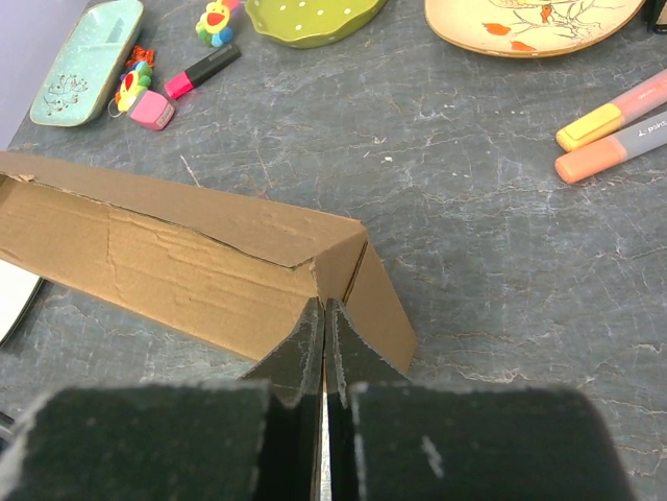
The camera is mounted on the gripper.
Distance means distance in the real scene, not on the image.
Point [165, 318] lies at a distance from point [406, 296] of about 205 mm.
Point [378, 103] lies at a distance from point [300, 216] of about 281 mm.
Point [100, 377] lies at a distance from point [180, 21] of about 487 mm.
Looking through the camera, point [378, 103] is about 412 mm away.
Comparing point [100, 377] and point [165, 318], the more distant object is point [100, 377].
